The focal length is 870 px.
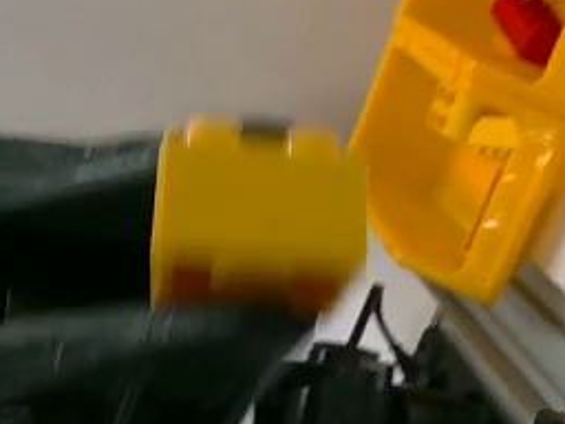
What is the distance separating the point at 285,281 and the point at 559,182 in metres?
0.411

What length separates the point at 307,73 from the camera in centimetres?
74.0

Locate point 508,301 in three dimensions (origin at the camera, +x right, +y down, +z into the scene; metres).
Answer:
(0.153, 0.061, 0.577)

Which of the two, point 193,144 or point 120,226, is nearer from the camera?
point 193,144

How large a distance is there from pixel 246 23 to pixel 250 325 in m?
0.589

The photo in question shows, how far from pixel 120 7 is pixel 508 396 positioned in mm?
413

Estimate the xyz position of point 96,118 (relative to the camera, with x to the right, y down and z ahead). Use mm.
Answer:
(-150, -74, 718)

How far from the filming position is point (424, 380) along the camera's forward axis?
596 mm

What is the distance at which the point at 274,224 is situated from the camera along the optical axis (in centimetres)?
13.9

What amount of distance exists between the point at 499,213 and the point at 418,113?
0.151m

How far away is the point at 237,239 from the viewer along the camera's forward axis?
137 millimetres

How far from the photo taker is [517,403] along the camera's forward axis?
1.682 feet

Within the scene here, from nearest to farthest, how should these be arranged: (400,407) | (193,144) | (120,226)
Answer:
(193,144)
(120,226)
(400,407)

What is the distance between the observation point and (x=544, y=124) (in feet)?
1.613

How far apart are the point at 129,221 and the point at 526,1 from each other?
17.98 inches

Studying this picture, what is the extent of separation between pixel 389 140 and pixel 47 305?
1.621 feet

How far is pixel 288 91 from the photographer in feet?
2.433

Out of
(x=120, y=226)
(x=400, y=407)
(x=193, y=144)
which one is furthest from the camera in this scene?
(x=400, y=407)

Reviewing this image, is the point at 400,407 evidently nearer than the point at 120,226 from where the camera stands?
No

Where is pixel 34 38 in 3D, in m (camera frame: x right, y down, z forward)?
(-0.189, -0.130, 0.687)

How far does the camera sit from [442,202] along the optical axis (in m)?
0.653

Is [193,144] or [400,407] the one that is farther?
[400,407]

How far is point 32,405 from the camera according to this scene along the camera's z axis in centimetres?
16.3
